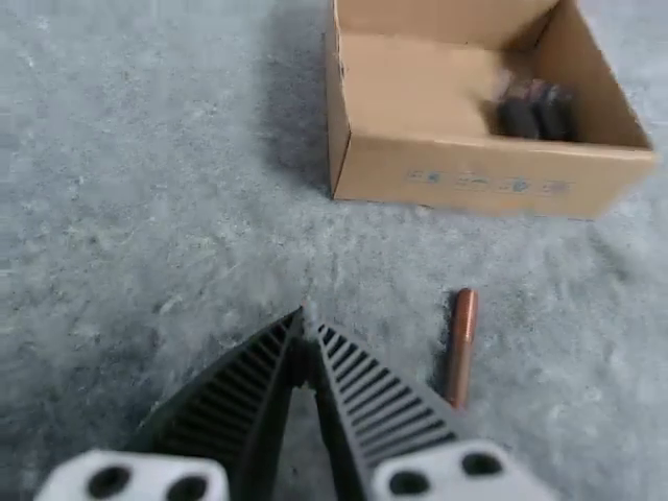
the spot at pixel [450, 327] depth value (cm): 21.5
the loose bolt @ [460, 340] distance to camera (cm): 20.6
the spot at pixel [499, 277] → the loose bolt @ [460, 340] length (cm): 4.7
sensor-to-spot at pixel [593, 46] distance (cm): 27.8
the spot at pixel [453, 277] to the spot at pixel [593, 46] straight line (cm): 17.0
the spot at pixel [453, 277] distance from lens (cm): 23.0
farthest of the spot at pixel [172, 117] and the spot at pixel [426, 372]: spot at pixel [172, 117]
camera-to-spot at pixel [77, 68] distance (cm): 26.9
